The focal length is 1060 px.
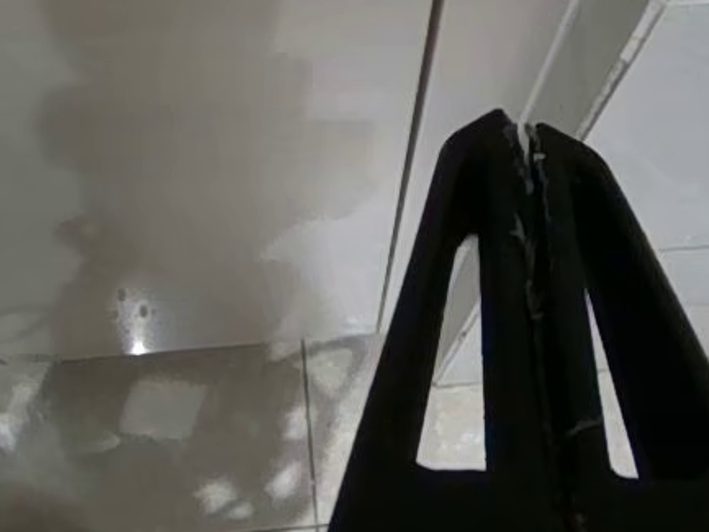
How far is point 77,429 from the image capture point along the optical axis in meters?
1.226

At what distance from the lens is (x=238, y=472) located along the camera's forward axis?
1.228 meters

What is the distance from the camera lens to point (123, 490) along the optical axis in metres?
1.220

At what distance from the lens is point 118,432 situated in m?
1.227

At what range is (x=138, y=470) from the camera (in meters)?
1.223

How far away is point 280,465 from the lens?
123.1 centimetres

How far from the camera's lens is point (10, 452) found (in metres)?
1.220
